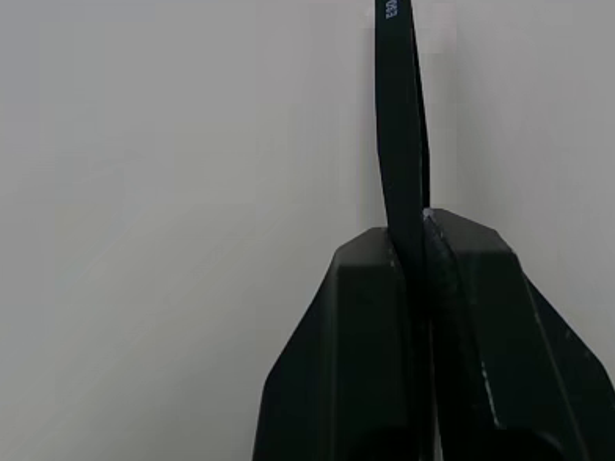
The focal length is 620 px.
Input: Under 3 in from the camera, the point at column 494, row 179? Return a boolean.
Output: False
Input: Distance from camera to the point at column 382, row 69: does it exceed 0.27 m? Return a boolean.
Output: False
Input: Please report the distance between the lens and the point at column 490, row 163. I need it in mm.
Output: 138 mm
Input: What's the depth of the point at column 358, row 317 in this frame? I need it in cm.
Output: 6.9 cm
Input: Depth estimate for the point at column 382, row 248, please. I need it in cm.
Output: 8.2 cm
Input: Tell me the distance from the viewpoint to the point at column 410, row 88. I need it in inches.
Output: 4.5 in
